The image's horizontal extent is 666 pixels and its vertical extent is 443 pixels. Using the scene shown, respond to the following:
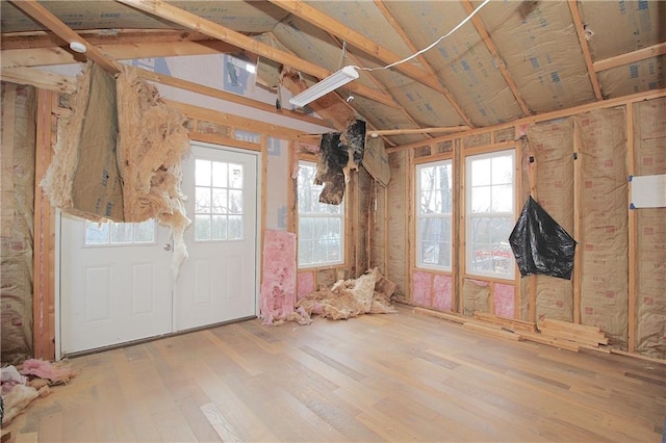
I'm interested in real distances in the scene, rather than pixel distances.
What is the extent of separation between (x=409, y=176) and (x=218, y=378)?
151 inches

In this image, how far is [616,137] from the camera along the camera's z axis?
325 cm

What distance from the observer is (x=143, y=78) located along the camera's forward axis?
131 inches

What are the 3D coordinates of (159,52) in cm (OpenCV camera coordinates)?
(-191, -187, 353)

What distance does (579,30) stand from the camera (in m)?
2.70

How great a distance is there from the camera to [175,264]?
356cm

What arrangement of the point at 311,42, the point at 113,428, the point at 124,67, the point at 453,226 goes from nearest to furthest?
the point at 113,428 < the point at 124,67 < the point at 311,42 < the point at 453,226

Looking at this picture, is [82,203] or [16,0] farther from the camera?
[82,203]

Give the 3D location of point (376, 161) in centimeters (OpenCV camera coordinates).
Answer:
(68, -95, 506)

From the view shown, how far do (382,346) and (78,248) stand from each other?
3.17 meters

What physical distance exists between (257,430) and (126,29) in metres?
3.85

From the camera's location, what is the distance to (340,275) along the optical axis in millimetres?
5164

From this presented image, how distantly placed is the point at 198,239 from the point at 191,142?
45.0 inches

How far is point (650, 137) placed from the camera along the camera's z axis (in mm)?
3068

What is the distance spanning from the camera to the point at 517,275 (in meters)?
3.87

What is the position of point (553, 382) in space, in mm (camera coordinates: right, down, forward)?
(1793, 1309, 2600)

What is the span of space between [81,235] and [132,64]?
186 cm

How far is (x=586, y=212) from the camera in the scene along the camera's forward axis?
11.2 feet

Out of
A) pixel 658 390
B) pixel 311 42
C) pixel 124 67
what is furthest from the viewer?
pixel 311 42

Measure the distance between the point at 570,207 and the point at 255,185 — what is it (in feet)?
12.3

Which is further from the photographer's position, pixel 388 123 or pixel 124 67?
pixel 388 123

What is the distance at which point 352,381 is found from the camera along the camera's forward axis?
260 centimetres

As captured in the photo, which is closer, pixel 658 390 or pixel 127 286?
pixel 658 390
